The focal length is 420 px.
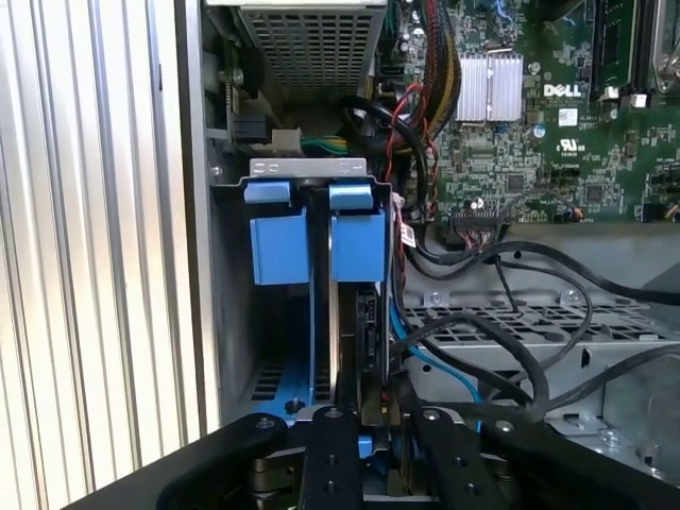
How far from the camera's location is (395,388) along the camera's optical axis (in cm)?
13.3

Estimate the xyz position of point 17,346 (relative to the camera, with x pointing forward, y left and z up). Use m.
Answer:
(0.319, 0.247, -0.066)

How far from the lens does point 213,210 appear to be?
6.13 inches

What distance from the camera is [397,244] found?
0.238m

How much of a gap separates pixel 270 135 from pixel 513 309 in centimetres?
21.2

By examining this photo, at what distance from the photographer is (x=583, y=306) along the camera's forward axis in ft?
1.013

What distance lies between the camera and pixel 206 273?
0.509ft

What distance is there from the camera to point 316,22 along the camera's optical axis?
0.155 m

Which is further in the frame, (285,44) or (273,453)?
(285,44)

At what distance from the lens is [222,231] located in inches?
6.59

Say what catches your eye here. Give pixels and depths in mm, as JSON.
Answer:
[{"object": "disk", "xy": [356, 248], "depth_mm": 163}, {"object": "perforated cage", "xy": [616, 320], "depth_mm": 271}]

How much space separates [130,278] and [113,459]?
0.485 feet

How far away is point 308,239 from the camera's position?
168mm

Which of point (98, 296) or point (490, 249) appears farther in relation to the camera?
point (98, 296)

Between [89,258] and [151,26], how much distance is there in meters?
0.175

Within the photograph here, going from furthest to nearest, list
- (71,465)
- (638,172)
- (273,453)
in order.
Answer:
(71,465), (638,172), (273,453)

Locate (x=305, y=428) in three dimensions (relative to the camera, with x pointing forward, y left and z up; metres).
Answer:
(0.105, 0.008, -0.042)

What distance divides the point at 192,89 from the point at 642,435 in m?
0.253
